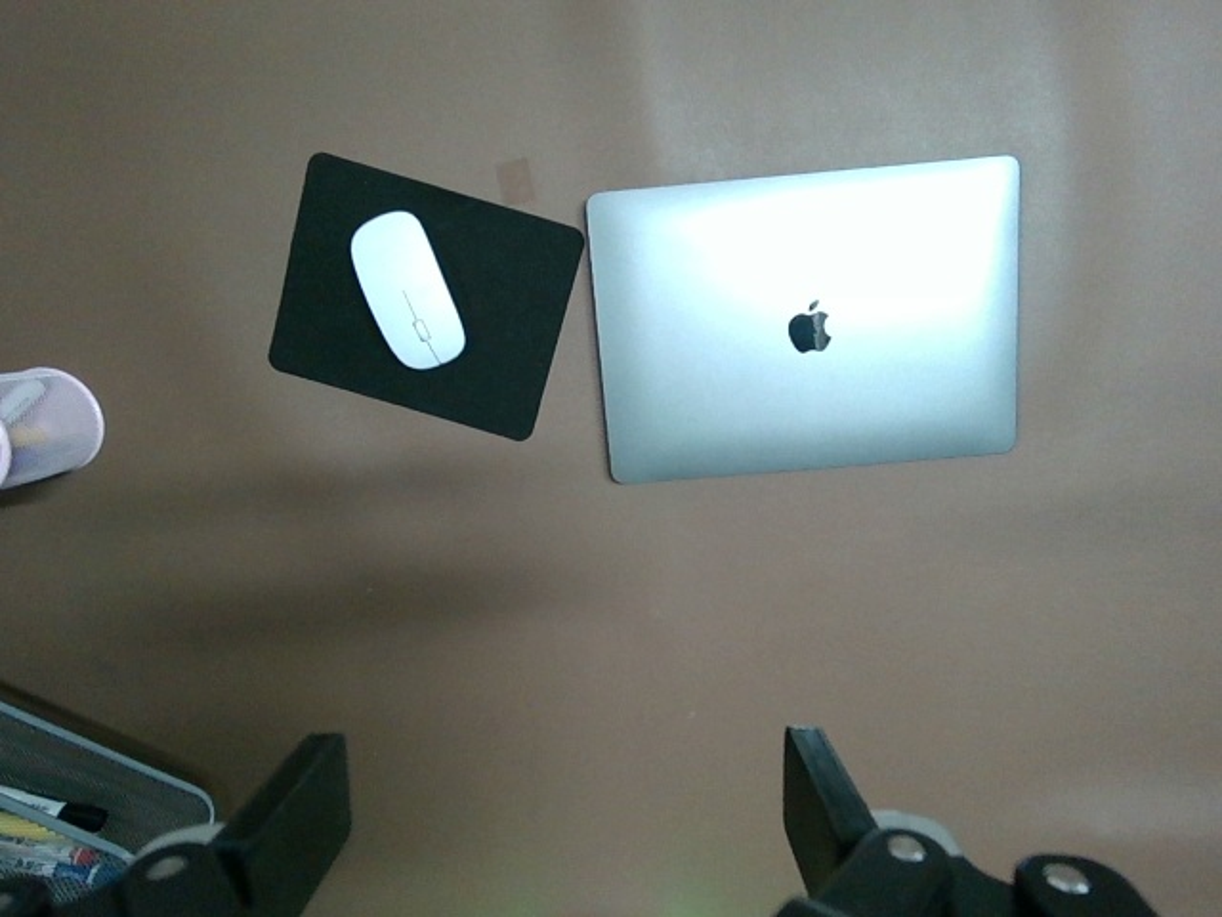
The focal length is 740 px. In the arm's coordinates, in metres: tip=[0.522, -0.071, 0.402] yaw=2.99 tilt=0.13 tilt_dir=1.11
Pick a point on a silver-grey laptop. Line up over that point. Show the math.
Silver-grey laptop: pixel (795, 323)
Spot straight below the gripper: (625, 435)
Offset right in the picture ≈ 0.124 m
Offset up in the picture ≈ 0.081 m
Picture right, in the arm's axes = (cos(yaw), sin(yaw)) = (cos(2.99), sin(2.99)) = (-0.989, 0.151)
Picture up, in the arm's axes = (-sin(yaw), cos(yaw)) = (-0.151, -0.989)
Move = offset right · picture right + offset up · picture up = 0.124 · (-0.989, 0.151) + 0.081 · (-0.151, -0.989) = (-0.135, -0.061) m
Goal = tip + move = (0.522, -0.071) + (-0.135, -0.061) = (0.387, -0.132) m
Distance to move = √((-0.135)² + (-0.061)²) = 0.148 m
Lined up before moving (within 0.02 m)? 0.148 ≥ 0.02, so no
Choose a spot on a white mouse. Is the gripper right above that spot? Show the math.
White mouse: pixel (401, 277)
Spot straight below the gripper: (625, 435)
Offset right in the picture ≈ -0.155 m
Offset up in the picture ≈ 0.117 m
Picture right, in the arm's axes = (cos(yaw), sin(yaw)) = (cos(2.99), sin(2.99)) = (-0.989, 0.151)
Picture up, in the arm's axes = (-sin(yaw), cos(yaw)) = (-0.151, -0.989)
Move = offset right · picture right + offset up · picture up = -0.155 · (-0.989, 0.151) + 0.117 · (-0.151, -0.989) = (0.136, -0.139) m
Goal = tip + move = (0.522, -0.071) + (0.136, -0.139) = (0.658, -0.210) m
Distance to move = √(0.136² + (-0.139)²) = 0.194 m
Lined up (within 0.02 m)? 0.194 ≥ 0.02, so no
